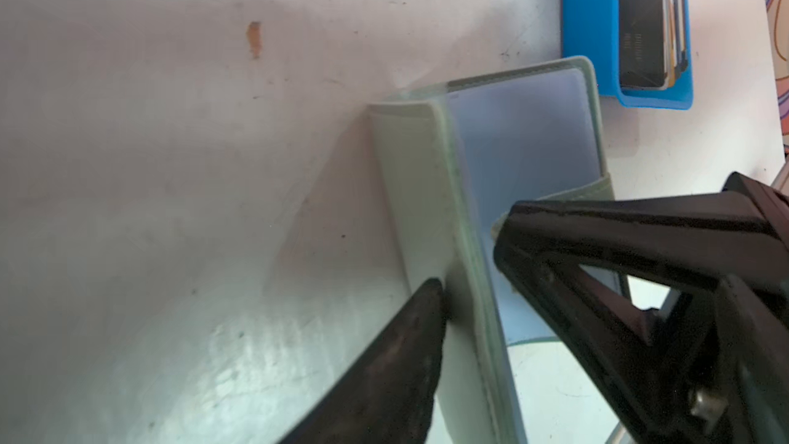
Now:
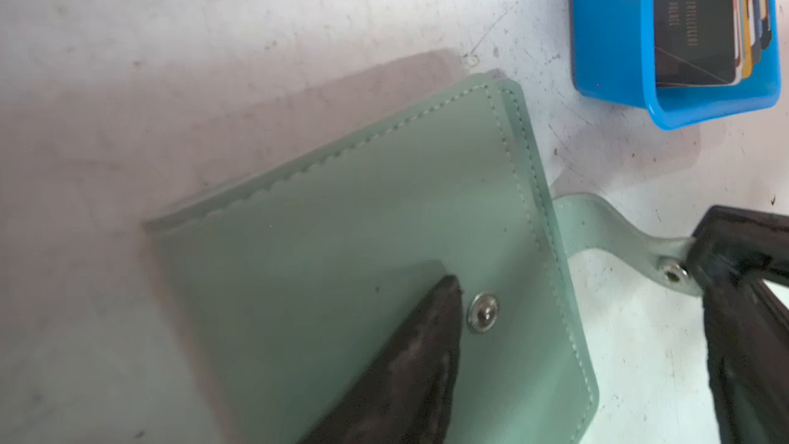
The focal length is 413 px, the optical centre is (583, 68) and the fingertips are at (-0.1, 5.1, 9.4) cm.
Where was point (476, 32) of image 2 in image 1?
[508, 41]
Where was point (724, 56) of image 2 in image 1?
[657, 72]
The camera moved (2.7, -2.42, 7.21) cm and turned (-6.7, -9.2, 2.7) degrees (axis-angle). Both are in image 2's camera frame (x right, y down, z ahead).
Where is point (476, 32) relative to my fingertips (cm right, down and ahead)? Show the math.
Same point in image 1: (508, 41)
Lens distortion: small
Without the rotation = (508, 41) rotated by (6.7, 9.2, -2.7) degrees = (572, -5)
Parallax in x = 572 − 476 = 96 px
Pixels from centre = 572 − 583 = -11 px
Depth = (focal length × move right − pixels from centre × move ahead) / parallax = (413 × 2.7 − (-11) × 7.21) / 96 = (1115.1 − (-79.31)) / 96 = 1194.41 / 96 = 12.4 cm
Right of the camera = (x − centre x) × depth / focal length = (476 − 583) × 12.4 / 413 = -3.2 cm
Down from the camera = (y − centre y) × depth / focal length = (32 − 68) × 12.4 / 413 = -1.1 cm
Offset = (right, down, depth) − fingertips = (-3.2, -1.1, 12.4) − (-0.1, 5.1, 9.4) = (-3.1, -6.2, 3.0) cm
Between the fingers? no
